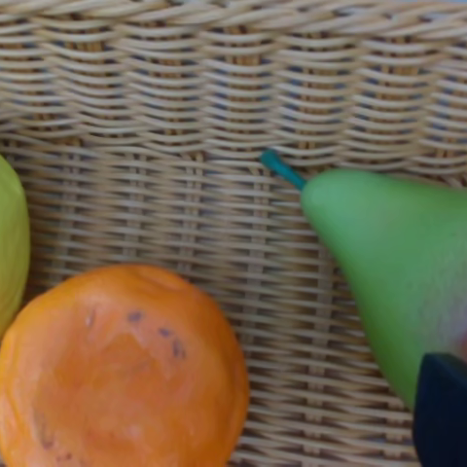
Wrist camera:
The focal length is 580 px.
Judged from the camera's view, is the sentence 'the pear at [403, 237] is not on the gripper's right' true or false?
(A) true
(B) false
(B)
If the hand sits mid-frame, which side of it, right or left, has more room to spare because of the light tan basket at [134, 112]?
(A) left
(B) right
(B)
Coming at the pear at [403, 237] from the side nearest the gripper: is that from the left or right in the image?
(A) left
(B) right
(A)
